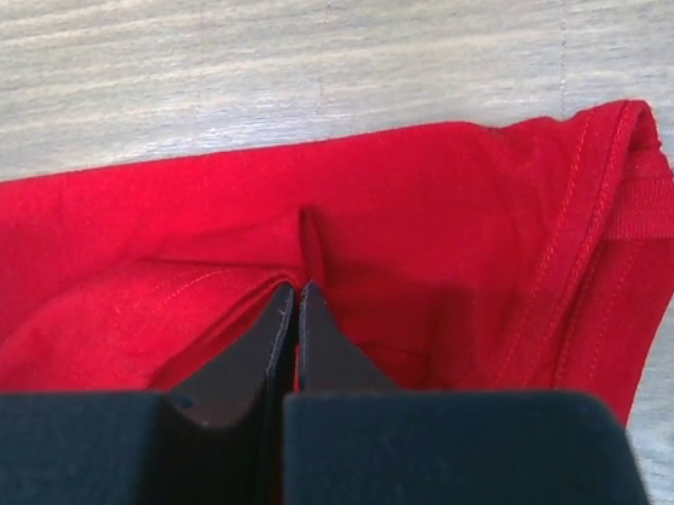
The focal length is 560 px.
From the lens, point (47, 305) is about 19.1 cm away.
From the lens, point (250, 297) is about 17.0 cm away.
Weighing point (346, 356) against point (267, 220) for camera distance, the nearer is point (346, 356).
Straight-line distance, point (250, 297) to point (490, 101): 9.3 cm.
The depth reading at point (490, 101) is 16.5 cm.
